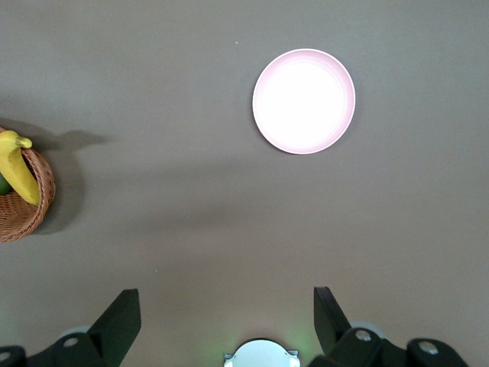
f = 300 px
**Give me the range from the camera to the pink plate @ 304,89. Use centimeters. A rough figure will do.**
57 cm

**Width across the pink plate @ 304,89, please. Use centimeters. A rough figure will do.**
19 cm

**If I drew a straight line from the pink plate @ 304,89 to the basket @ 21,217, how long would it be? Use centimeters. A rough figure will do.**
66 cm

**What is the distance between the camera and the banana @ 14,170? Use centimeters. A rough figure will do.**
56 cm

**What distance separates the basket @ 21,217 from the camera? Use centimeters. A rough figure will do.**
64 cm

